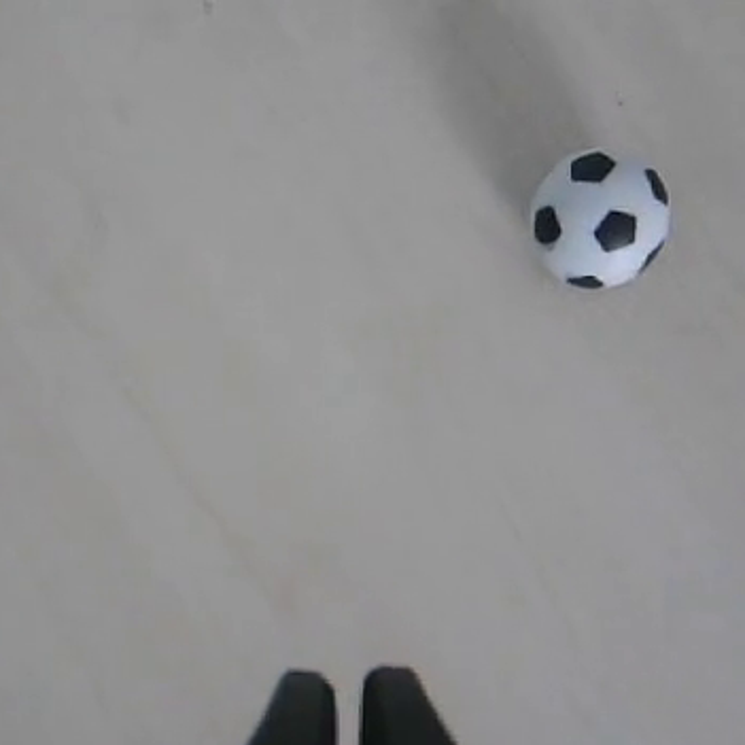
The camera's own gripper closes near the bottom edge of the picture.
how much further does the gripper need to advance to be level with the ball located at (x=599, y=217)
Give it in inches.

6.4

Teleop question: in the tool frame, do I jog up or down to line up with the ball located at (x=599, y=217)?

up

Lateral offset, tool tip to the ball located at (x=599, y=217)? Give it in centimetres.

6.3 to the right

